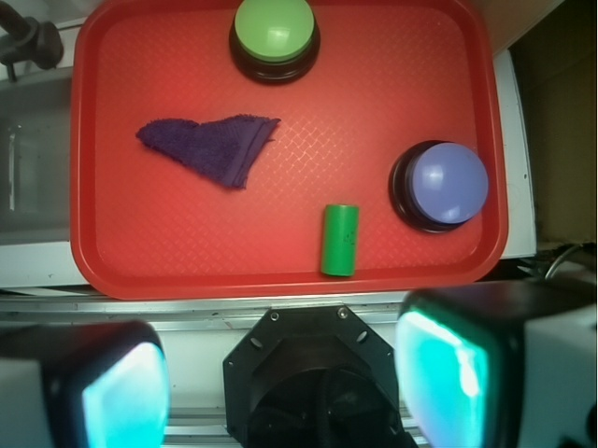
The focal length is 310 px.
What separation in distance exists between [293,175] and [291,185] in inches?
0.41

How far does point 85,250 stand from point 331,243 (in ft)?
0.770

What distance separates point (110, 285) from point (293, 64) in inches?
10.68

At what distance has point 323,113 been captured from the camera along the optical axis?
30.5 cm

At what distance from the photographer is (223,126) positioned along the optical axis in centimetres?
29.9

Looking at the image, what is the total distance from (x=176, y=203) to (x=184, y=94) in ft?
0.363

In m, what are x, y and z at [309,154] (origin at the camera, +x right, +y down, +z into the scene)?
(0.025, -0.073, 0.303)

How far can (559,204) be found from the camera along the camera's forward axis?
28.6cm

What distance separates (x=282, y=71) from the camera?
11.44 inches

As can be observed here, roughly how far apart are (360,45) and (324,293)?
0.831 ft

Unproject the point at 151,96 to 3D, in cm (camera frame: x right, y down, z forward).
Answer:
(-13.4, -13.3, 30.4)

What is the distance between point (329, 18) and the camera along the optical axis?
30.9 centimetres

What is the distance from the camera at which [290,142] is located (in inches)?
11.95

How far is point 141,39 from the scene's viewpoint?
0.305m

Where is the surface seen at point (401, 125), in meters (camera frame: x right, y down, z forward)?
(0.117, -0.103, 0.304)

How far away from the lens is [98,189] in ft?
0.987

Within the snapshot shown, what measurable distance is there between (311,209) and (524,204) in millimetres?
224

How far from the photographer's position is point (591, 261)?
0.840 ft
